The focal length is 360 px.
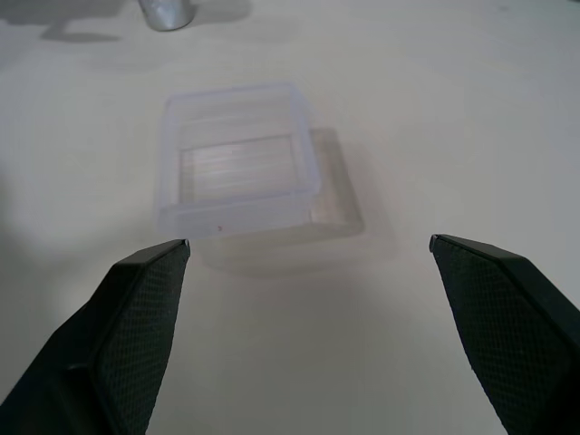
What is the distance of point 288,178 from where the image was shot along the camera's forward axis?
0.284 m

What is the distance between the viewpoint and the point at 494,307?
0.242 feet

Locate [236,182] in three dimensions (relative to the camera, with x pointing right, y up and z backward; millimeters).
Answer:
(-39, 27, -284)

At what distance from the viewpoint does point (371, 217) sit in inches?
10.31

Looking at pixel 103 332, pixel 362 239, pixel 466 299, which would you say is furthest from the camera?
pixel 362 239

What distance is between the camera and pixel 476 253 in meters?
0.082

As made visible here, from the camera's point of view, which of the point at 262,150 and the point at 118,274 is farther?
the point at 262,150

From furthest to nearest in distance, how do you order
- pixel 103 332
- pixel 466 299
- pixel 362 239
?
pixel 362 239 > pixel 466 299 > pixel 103 332

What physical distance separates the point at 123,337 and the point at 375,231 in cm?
21.3

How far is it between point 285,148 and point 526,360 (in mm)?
254

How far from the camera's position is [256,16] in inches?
16.08

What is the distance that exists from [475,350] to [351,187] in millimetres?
204

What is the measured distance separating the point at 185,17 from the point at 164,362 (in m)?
0.404

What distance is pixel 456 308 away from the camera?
0.091 meters

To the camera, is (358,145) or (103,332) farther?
(358,145)

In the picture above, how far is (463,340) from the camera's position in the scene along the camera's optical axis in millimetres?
88

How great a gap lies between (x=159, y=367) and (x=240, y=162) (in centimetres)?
22.9

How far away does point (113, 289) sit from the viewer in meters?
0.069

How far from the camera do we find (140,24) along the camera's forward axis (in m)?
0.410

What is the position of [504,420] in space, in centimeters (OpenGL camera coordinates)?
(4.3, -4.0, -7.1)

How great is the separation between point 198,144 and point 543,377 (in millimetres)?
286

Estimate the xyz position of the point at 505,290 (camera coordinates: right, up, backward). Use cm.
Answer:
(4.3, -1.5, -7.0)

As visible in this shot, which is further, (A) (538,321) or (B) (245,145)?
(B) (245,145)
